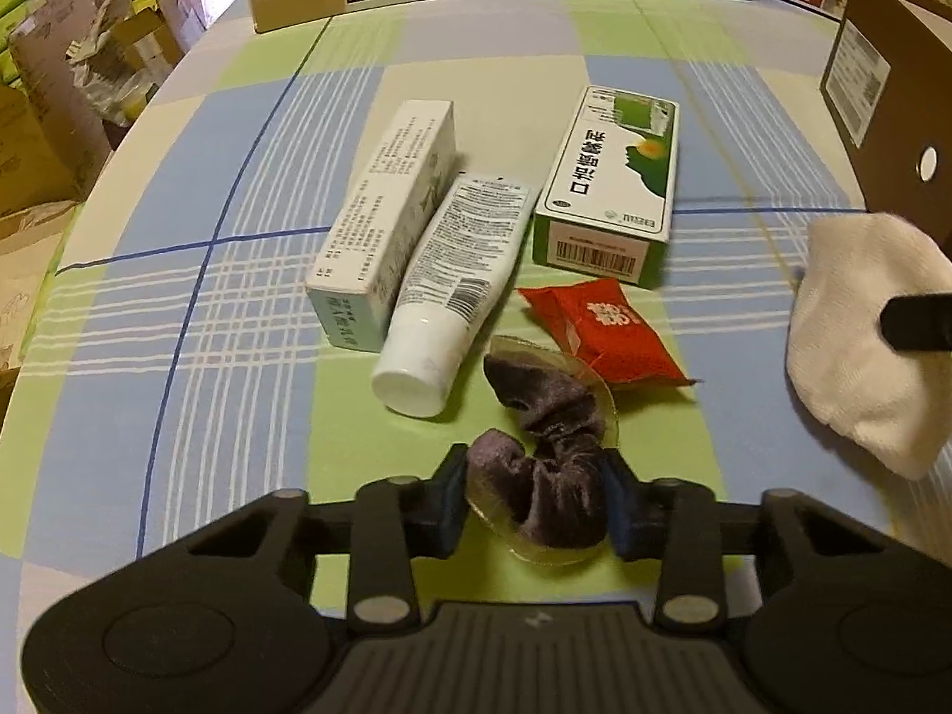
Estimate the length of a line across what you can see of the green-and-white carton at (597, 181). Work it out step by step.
Actual size ≈ 5.4 cm
Endpoints: (552, 172), (672, 196)
Apparent size = √((672 − 552)² + (196 − 172)²) = 122 px
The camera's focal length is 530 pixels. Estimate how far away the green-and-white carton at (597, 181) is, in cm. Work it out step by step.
Distance = focal length × actual size / apparent size = 530 × 5.4 / 122 = 23.5 cm
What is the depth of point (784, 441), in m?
0.189
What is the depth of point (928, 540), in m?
0.161
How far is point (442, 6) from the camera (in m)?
0.408
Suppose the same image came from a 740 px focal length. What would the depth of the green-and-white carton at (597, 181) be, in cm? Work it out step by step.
Distance = focal length × actual size / apparent size = 740 × 5.4 / 122 = 32.8 cm
